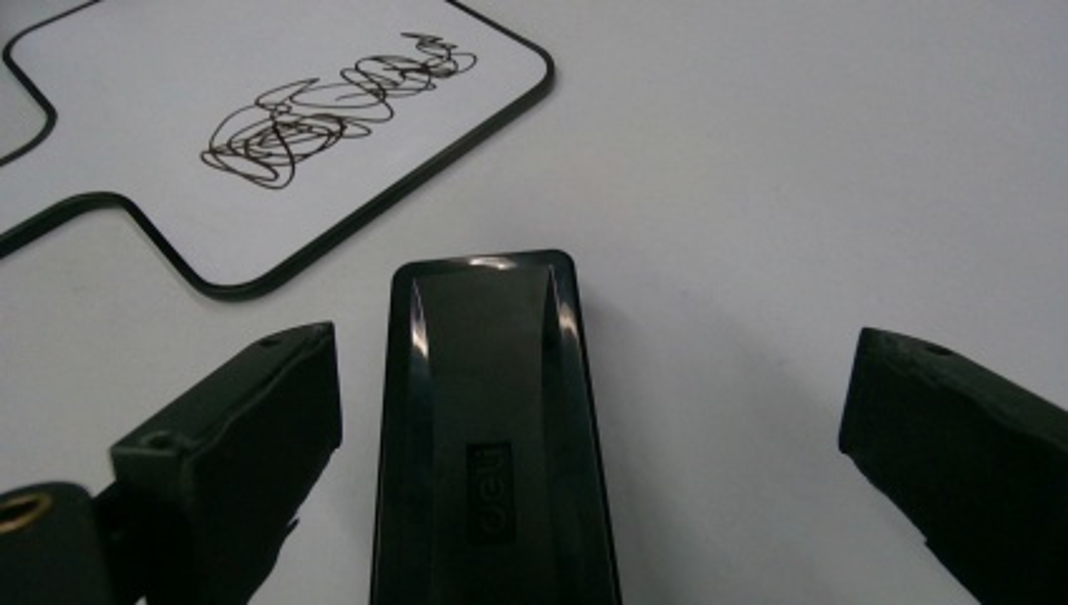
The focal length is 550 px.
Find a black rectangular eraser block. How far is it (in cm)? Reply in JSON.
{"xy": [492, 525], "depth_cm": 11.5}
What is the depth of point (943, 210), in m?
0.19
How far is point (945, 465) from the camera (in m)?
0.07
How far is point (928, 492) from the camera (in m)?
0.08
